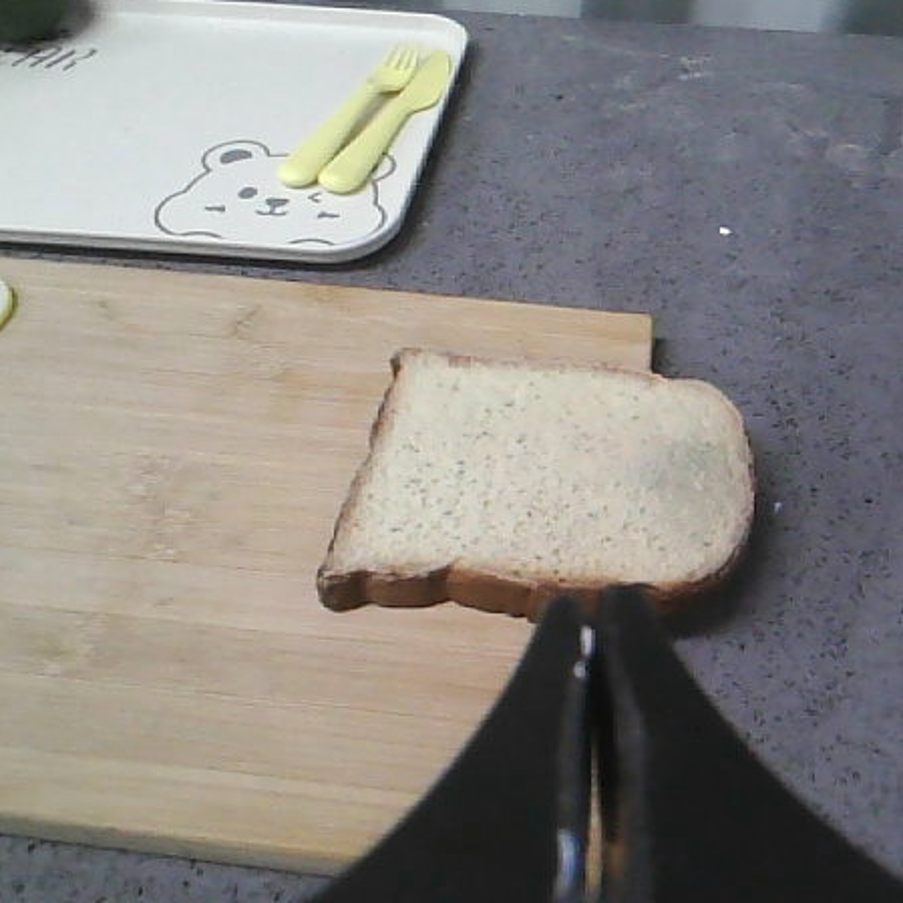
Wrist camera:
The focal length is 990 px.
Which side would I find the wooden cutting board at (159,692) on relative to my fingers, left or right?
A) right
B) left
Answer: B
How far does the camera sit from the wooden cutting board?
A) 136.3 centimeters
B) 13.9 centimeters
C) 63.7 centimeters
D) 29.8 centimeters
Answer: D
which way in the cam pic up or down so the jaws face the wooden cutting board
A) down
B) up
Answer: A
